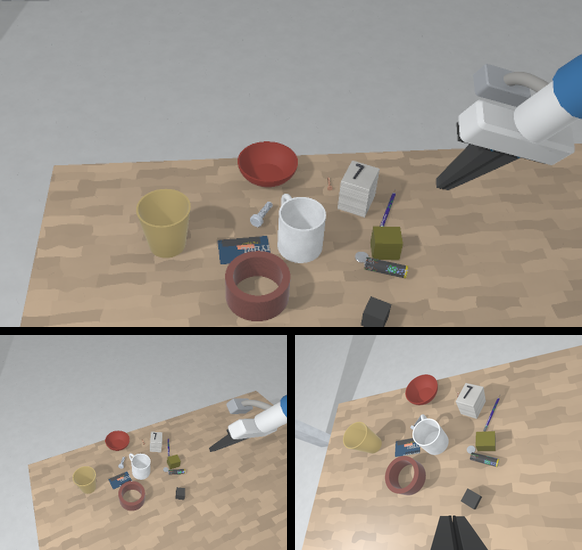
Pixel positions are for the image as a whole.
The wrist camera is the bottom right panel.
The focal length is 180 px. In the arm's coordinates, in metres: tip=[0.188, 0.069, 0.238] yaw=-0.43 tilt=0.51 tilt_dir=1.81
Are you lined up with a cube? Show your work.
Cube: at (471, 499)
Spot straight below the gripper: (487, 516)
Offset right in the image ~ -0.030 m
Offset up in the image ~ 0.036 m
Image right, in the arm's axes = (cos(yaw), sin(yaw)) = (cos(-0.43), sin(-0.43)) = (0.909, -0.417)
Image up, in the arm's axes = (-sin(yaw), cos(yaw)) = (0.417, 0.909)
Move = offset right * image right + offset up * image up = -0.030 * (0.909, -0.417) + 0.036 * (0.417, 0.909) = (-0.012, 0.045) m
Target = tip + move = (0.188, 0.069) + (-0.012, 0.045) = (0.176, 0.114) m
Distance to move = sqrt((-0.012)**2 + 0.045**2) = 0.047 m
Lined up (within 0.02 m)? 0.047 >= 0.02, so no
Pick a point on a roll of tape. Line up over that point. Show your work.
Roll of tape: at (396, 471)
Spot straight below the gripper: (487, 516)
Offset right in the image ~ -0.244 m
Offset up in the image ~ 0.116 m
Image right, in the arm's axes = (cos(yaw), sin(yaw)) = (cos(-0.43), sin(-0.43)) = (0.909, -0.417)
Image up, in the arm's axes = (-sin(yaw), cos(yaw)) = (0.417, 0.909)
Move = offset right * image right + offset up * image up = -0.244 * (0.909, -0.417) + 0.116 * (0.417, 0.909) = (-0.173, 0.207) m
Target = tip + move = (0.188, 0.069) + (-0.173, 0.207) = (0.015, 0.276) m
Distance to move = sqrt((-0.173)**2 + 0.207**2) = 0.270 m
Lined up already (within 0.02 m)? 0.270 >= 0.02, so no
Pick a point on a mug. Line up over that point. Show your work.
Mug: at (428, 435)
Spot straight below the gripper: (487, 516)
Offset right in the image ~ -0.153 m
Offset up in the image ~ 0.225 m
Image right, in the arm's axes = (cos(yaw), sin(yaw)) = (cos(-0.43), sin(-0.43)) = (0.909, -0.417)
Image up, in the arm's axes = (-sin(yaw), cos(yaw)) = (0.417, 0.909)
Move = offset right * image right + offset up * image up = -0.153 * (0.909, -0.417) + 0.225 * (0.417, 0.909) = (-0.045, 0.268) m
Target = tip + move = (0.188, 0.069) + (-0.045, 0.268) = (0.143, 0.337) m
Distance to move = sqrt((-0.045)**2 + 0.268**2) = 0.272 m
Lined up already (within 0.02 m)? 0.272 >= 0.02, so no
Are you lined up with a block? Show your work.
Block: at (485, 441)
Spot straight below the gripper: (487, 516)
Offset right in the image ~ 0.015 m
Offset up in the image ~ 0.170 m
Image right, in the arm's axes = (cos(yaw), sin(yaw)) = (cos(-0.43), sin(-0.43)) = (0.909, -0.417)
Image up, in the arm's axes = (-sin(yaw), cos(yaw)) = (0.417, 0.909)
Move = offset right * image right + offset up * image up = 0.015 * (0.909, -0.417) + 0.170 * (0.417, 0.909) = (0.085, 0.148) m
Target = tip + move = (0.188, 0.069) + (0.085, 0.148) = (0.273, 0.217) m
Distance to move = sqrt(0.085**2 + 0.148**2) = 0.171 m
Lined up (within 0.02 m)? 0.171 >= 0.02, so no
